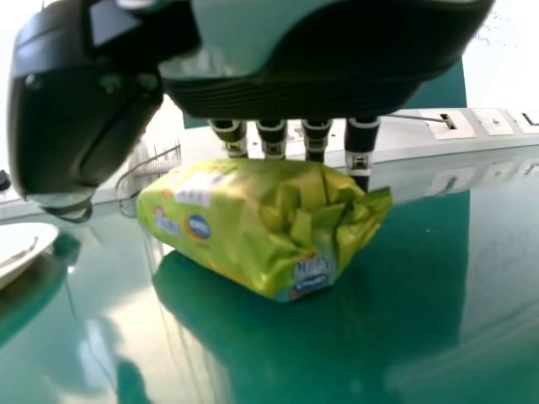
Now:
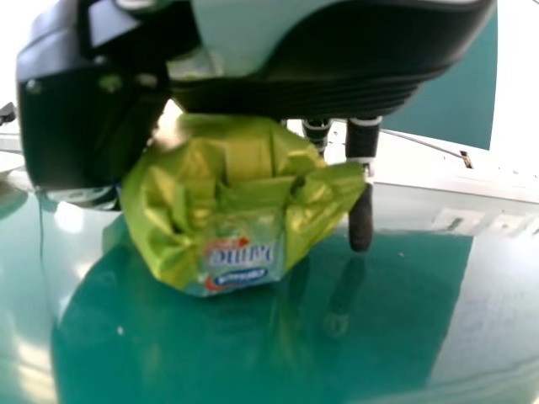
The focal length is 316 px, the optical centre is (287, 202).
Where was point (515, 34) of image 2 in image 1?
out of view
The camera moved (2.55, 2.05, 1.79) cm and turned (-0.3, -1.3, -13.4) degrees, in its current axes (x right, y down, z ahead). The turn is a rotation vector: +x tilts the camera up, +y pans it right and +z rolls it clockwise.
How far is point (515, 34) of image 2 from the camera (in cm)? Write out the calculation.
Match in image 1: out of view, so can't triangulate
Depth by eye ≈ 61.5 cm
